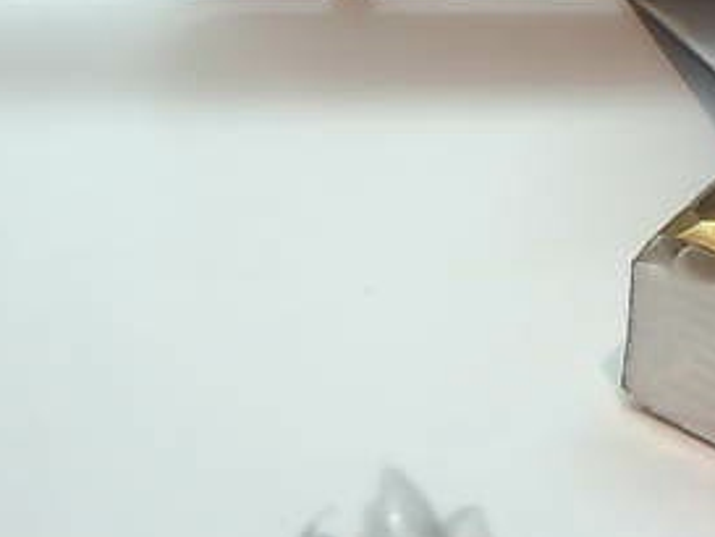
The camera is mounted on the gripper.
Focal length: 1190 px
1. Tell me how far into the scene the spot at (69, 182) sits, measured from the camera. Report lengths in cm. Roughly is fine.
Looks like 45 cm.
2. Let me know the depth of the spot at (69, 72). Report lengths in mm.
About 528 mm.
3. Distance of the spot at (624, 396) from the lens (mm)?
It's 352 mm away.
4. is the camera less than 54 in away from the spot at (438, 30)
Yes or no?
Yes.
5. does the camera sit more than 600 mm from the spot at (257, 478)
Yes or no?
No.
